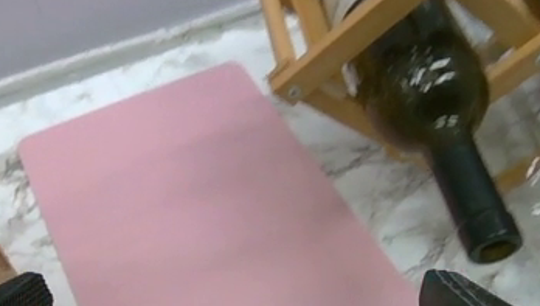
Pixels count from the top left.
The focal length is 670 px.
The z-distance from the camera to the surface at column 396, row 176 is fifty-five centimetres.
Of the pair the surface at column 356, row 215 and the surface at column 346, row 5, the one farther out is the surface at column 356, row 215.
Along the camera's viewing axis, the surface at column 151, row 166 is fifty-six centimetres out.
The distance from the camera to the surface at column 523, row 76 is forty-two centimetres.
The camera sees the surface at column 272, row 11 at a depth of forty-five centimetres.
